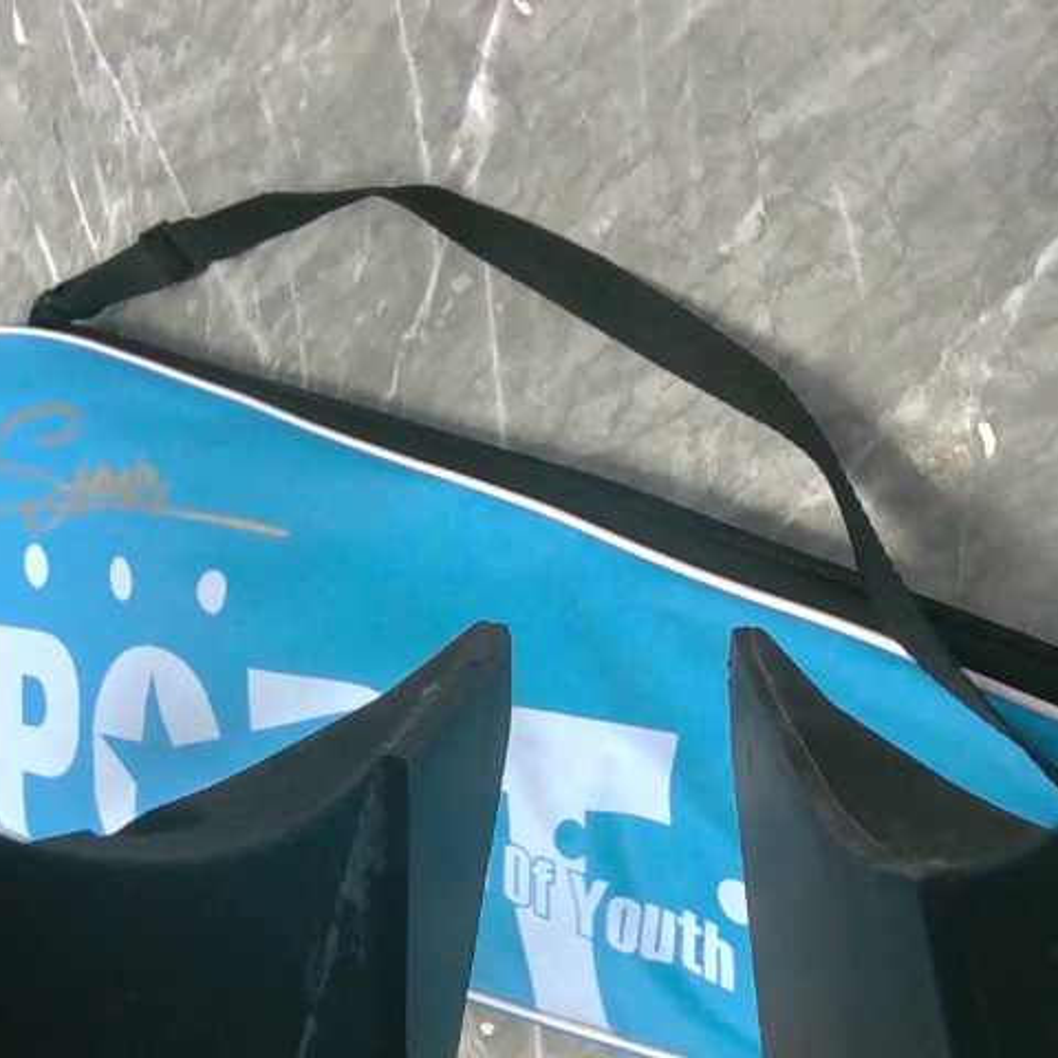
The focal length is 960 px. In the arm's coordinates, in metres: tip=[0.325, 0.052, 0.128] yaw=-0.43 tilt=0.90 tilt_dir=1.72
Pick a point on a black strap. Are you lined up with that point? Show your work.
Black strap: pixel (598, 292)
Spot straight below the gripper: (867, 548)
Offset right in the picture: about -0.091 m
Offset up in the picture: about 0.066 m
Picture right, in the arm's axes = (cos(yaw), sin(yaw)) = (cos(-0.43), sin(-0.43)) = (0.909, -0.417)
Picture up, in the arm's axes = (-sin(yaw), cos(yaw)) = (0.417, 0.909)
Move = offset right * picture right + offset up * picture up = -0.091 * (0.909, -0.417) + 0.066 * (0.417, 0.909) = (-0.055, 0.098) m
Goal = tip + move = (0.325, 0.052) + (-0.055, 0.098) = (0.270, 0.150) m
Length of the move = sqrt((-0.055)^2 + 0.098^2) = 0.112 m
Lined up (within 0.02 m)? 0.112 >= 0.02, so no
